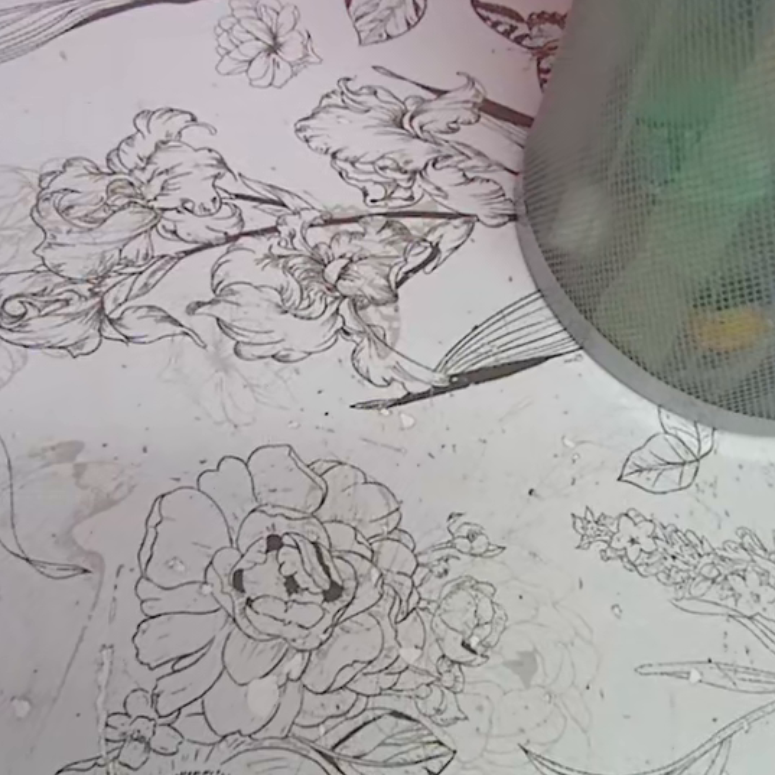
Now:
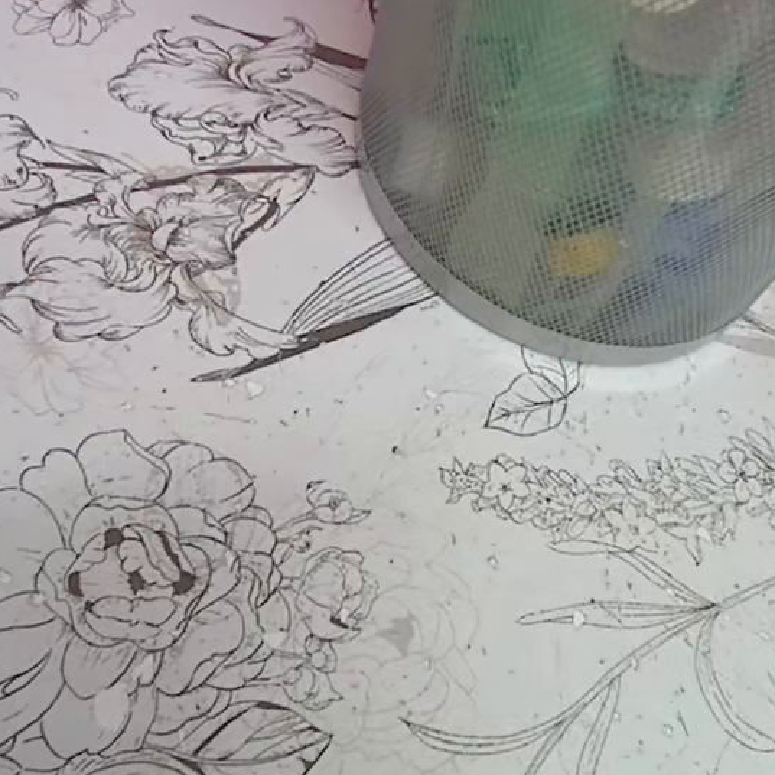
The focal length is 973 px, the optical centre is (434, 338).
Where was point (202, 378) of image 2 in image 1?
[361, 406]
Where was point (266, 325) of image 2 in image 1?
[421, 362]
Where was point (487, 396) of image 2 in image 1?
[621, 451]
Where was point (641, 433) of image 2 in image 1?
[770, 504]
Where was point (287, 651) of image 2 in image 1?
[420, 668]
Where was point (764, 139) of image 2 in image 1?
out of view
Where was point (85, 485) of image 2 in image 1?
[253, 492]
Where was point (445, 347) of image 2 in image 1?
[585, 400]
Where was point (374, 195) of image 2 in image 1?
[529, 249]
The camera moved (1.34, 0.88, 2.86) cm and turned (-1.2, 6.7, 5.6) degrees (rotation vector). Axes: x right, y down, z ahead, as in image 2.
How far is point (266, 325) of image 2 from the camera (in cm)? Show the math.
Same point in image 1: (421, 362)
Lens distortion: small
Corrected for the turn = (421, 362) rotated by (1.2, -6.7, -5.6) degrees = (308, 348)
Shift in x = 308 - 266 = 42 px
Pixels from centre = 308 - 434 = -126 px
Depth = (focal length * move right - pixels from centre * move ahead) / shift = (973 * 1.34 - (-126) * 2.86) / 42 = (1303.82 - (-360.36)) / 42 = 1664.18 / 42 = 39.6 cm
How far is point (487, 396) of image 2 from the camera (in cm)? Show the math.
Same point in image 1: (621, 451)
Lens distortion: small
Corrected for the turn = (621, 451) rotated by (1.2, -6.7, -5.6) degrees = (514, 416)
Shift in x = 514 - 487 = 27 px
Pixels from centre = 514 - 434 = 80 px
Depth = (focal length * move right - pixels from centre * move ahead) / shift = (973 * 1.34 - 80 * 2.86) / 27 = (1303.82 - 228.8) / 27 = 1075.02 / 27 = 39.8 cm
